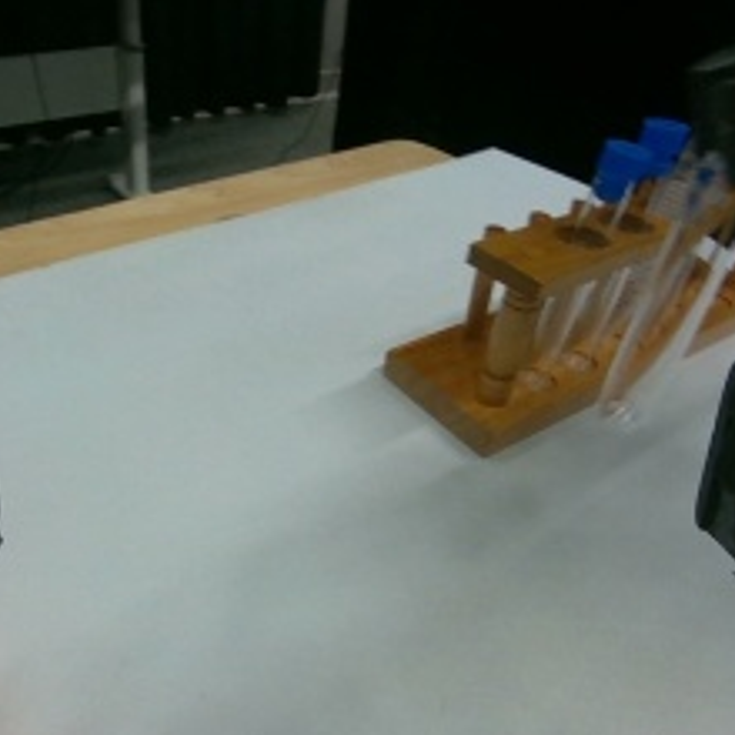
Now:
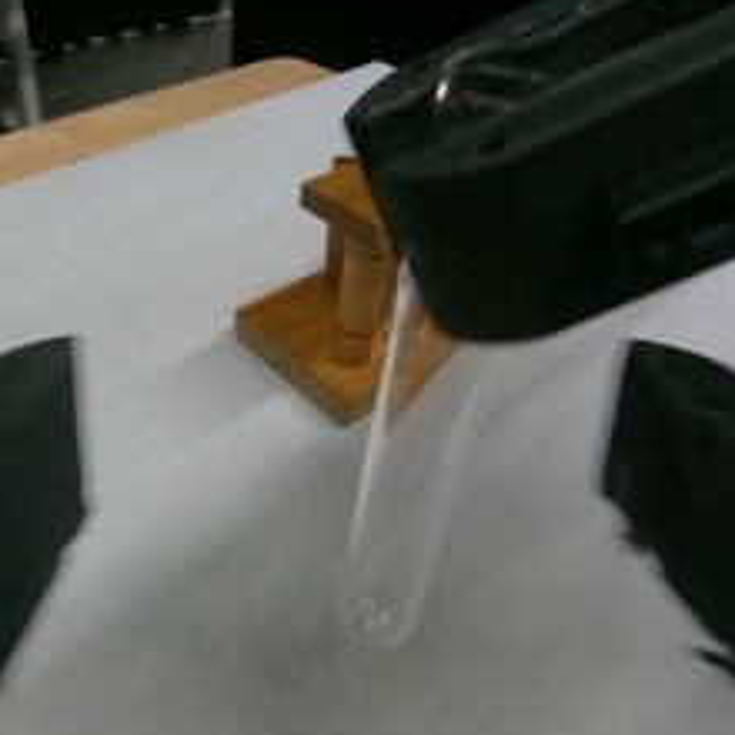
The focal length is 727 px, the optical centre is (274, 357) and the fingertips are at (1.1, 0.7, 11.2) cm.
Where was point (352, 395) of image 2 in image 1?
[494, 430]
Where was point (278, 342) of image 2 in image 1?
[427, 380]
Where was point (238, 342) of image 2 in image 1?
[386, 379]
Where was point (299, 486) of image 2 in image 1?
[438, 507]
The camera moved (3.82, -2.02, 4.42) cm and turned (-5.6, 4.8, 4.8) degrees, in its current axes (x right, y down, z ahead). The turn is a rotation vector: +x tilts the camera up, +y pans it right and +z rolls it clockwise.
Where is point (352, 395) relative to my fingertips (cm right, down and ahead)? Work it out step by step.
Match in image 1: (494, 430)
Lens distortion: small
Corrected for the turn = (494, 430) rotated by (5.6, -4.8, -4.8) degrees = (431, 342)
Parallax in x = 431 - 352 = 79 px
Pixels from centre = 431 - 274 = 157 px
Depth = (focal length * move right - pixels from centre * move ahead) / parallax = (727 * 3.82 - 157 * 4.42) / 79 = (2777.14 - 693.94) / 79 = 2083.2 / 79 = 26.4 cm
Right of the camera = (x - centre x) * depth / focal length = (352 - 274) * 26.4 / 727 = 2.8 cm
Down from the camera = (y - centre y) * depth / focal length = (395 - 357) * 26.4 / 727 = 1.4 cm
Offset = (right, down, depth) - fingertips = (2.8, 1.4, 26.4) - (1.1, 0.7, 11.2) = (1.7, 0.7, 15.2) cm
Between the fingers? no
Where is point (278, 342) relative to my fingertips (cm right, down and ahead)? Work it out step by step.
Match in image 1: (427, 380)
Lens distortion: small
Corrected for the turn = (427, 380) rotated by (5.6, -4.8, -4.8) degrees = (363, 299)
Parallax in x = 363 - 278 = 85 px
Pixels from centre = 363 - 274 = 89 px
Depth = (focal length * move right - pixels from centre * move ahead) / parallax = (727 * 3.82 - 89 * 4.42) / 85 = (2777.14 - 393.38) / 85 = 2383.76 / 85 = 28.0 cm
Right of the camera = (x - centre x) * depth / focal length = (278 - 274) * 28.0 / 727 = 0.2 cm
Down from the camera = (y - centre y) * depth / focal length = (342 - 357) * 28.0 / 727 = -0.6 cm
Offset = (right, down, depth) - fingertips = (0.2, -0.6, 28.0) - (1.1, 0.7, 11.2) = (-0.9, -1.3, 16.8) cm
Between the fingers? no
